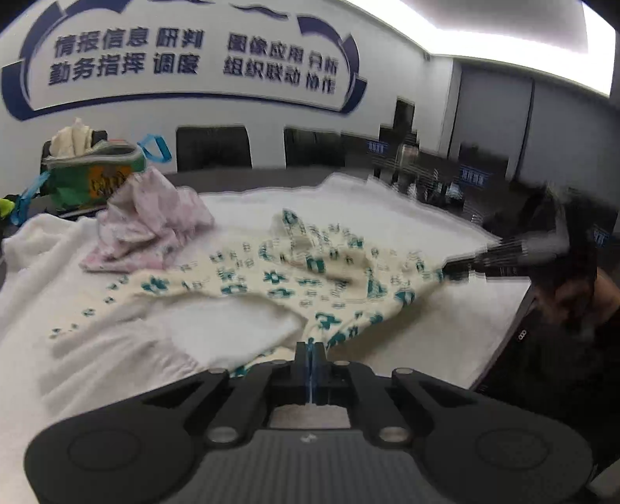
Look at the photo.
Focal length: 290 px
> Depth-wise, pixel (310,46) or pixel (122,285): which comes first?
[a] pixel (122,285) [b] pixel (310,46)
a
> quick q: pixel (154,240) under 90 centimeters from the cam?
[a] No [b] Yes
b
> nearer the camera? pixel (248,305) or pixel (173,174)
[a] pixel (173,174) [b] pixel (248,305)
b
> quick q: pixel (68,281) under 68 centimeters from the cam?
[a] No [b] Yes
b
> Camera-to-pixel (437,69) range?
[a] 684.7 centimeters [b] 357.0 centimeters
b
